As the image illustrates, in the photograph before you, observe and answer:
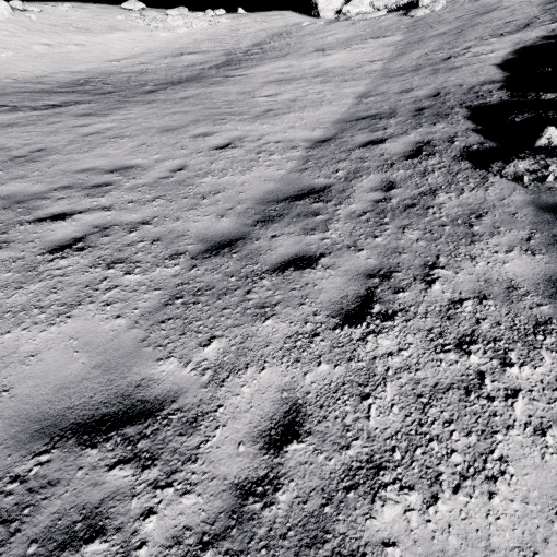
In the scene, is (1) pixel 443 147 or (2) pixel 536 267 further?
(1) pixel 443 147

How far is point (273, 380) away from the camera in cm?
298

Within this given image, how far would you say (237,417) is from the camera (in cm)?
278

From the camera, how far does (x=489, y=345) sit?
3.00 metres

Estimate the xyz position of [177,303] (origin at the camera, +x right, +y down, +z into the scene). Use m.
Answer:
(-1.09, 0.26, 3.89)

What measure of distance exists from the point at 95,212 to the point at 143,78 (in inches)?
522

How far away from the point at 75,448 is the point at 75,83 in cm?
1750

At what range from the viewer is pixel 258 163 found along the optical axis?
22.8ft

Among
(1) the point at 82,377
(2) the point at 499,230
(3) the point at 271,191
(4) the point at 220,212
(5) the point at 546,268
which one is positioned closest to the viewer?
(1) the point at 82,377

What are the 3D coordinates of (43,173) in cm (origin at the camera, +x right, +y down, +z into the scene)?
(-480, -218, 733)

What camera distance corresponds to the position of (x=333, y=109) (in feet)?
30.7

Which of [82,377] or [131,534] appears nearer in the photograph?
[131,534]

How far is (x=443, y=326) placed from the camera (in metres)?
3.20

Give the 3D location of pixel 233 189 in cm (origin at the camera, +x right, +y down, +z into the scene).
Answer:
(-79, -159, 616)

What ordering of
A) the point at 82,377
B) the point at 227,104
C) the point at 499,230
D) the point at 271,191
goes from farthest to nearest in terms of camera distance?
the point at 227,104
the point at 271,191
the point at 499,230
the point at 82,377

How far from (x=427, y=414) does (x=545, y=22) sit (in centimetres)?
1616

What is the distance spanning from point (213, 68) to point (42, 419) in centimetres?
1716

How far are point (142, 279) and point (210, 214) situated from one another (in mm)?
1656

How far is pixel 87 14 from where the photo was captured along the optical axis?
24473 millimetres

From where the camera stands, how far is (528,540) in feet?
6.71

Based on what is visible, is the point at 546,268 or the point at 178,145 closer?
the point at 546,268

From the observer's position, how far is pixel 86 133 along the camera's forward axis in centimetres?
939

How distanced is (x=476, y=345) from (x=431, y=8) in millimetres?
20665
